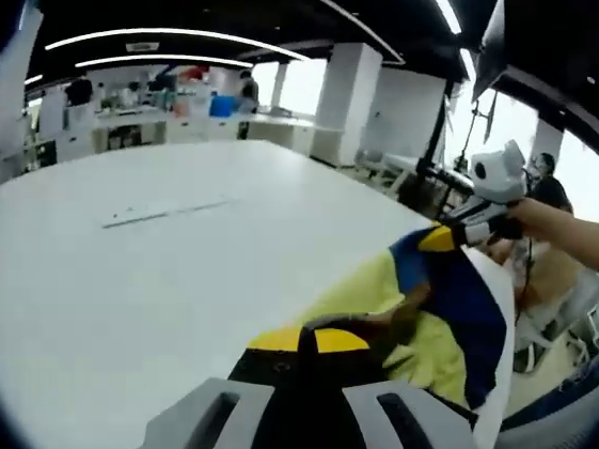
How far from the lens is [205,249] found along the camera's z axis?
294mm

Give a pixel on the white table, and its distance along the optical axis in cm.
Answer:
[115,289], 18.9 cm

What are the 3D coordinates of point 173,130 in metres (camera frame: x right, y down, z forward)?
(-1.220, -0.906, 1.813)

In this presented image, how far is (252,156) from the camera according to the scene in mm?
778

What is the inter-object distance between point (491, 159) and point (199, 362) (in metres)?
0.390

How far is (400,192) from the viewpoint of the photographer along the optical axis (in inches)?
80.06

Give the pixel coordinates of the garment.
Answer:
(430, 326)

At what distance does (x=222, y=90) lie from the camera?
15.625 feet

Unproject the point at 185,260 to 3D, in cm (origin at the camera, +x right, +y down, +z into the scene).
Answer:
(-14.9, 4.5, 26.5)

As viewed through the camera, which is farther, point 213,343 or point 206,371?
point 213,343

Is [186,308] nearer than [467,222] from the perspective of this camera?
Yes

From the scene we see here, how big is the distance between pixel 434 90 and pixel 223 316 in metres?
4.823

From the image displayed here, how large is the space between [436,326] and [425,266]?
76mm

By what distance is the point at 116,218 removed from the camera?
301 mm

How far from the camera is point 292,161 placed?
2.682 feet

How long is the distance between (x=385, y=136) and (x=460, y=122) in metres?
1.585

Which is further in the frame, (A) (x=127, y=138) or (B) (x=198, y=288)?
(A) (x=127, y=138)

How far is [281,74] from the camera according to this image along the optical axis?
16.189 feet

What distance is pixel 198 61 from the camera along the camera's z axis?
14.488ft
